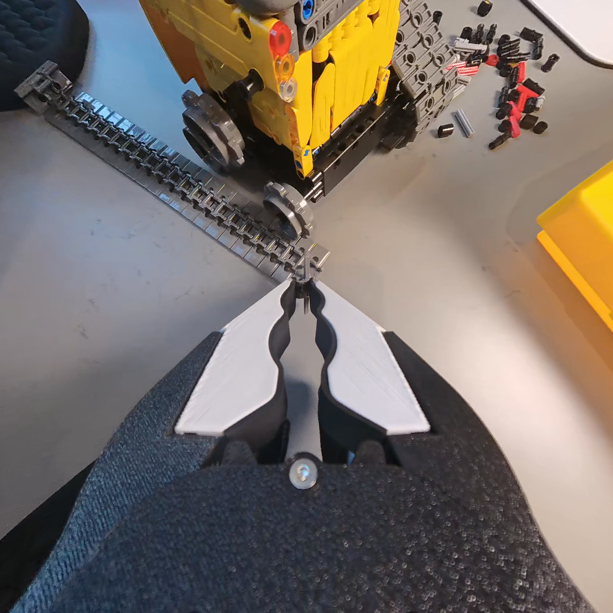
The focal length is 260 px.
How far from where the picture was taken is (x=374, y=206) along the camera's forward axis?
0.606 ft

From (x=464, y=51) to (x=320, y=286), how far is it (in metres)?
0.239

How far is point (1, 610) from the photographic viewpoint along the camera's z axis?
126 mm

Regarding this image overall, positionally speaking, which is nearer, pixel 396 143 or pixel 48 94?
pixel 396 143

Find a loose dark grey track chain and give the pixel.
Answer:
[158,156]

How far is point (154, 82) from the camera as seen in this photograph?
0.220 meters

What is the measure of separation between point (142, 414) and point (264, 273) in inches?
4.89

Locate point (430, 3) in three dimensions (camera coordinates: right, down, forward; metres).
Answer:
(0.107, -0.261, 0.221)

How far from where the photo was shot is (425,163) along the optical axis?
19.0cm

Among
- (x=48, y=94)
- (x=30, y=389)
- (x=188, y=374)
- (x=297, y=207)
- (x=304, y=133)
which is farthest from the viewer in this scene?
(x=48, y=94)

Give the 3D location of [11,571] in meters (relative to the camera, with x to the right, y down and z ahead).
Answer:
(-0.149, 0.134, 0.130)

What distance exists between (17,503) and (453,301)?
295mm

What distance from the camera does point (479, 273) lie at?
0.557 ft

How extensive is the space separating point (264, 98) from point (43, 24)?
262 millimetres

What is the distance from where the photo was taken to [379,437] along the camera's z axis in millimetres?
63

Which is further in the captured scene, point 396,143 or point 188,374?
point 396,143

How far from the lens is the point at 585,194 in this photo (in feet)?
0.401

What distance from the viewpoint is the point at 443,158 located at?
19.0 cm
